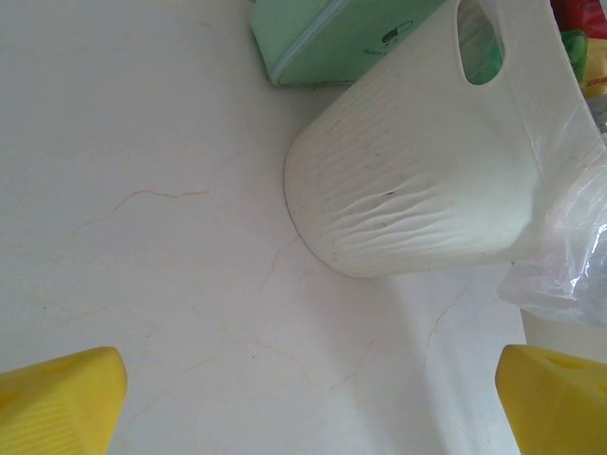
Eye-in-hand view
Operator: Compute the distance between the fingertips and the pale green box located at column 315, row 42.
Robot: That's about 37.7 cm.
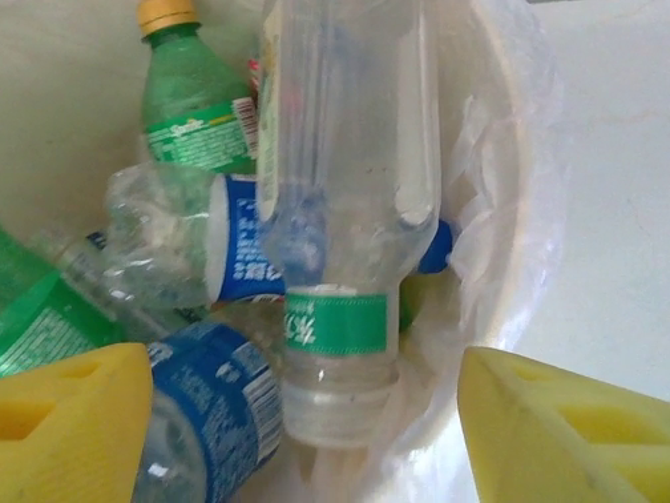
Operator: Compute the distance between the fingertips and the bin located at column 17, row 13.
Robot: That's about 23.0 cm.
